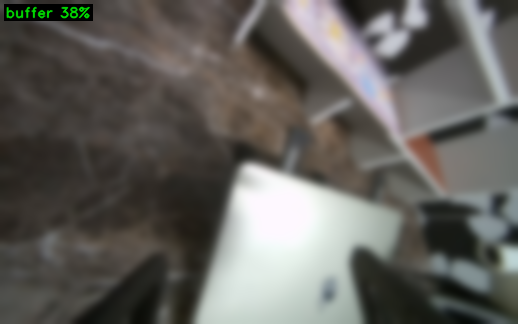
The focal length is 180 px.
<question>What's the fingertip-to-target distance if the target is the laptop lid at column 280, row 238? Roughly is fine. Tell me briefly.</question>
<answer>Something like 7 cm.</answer>
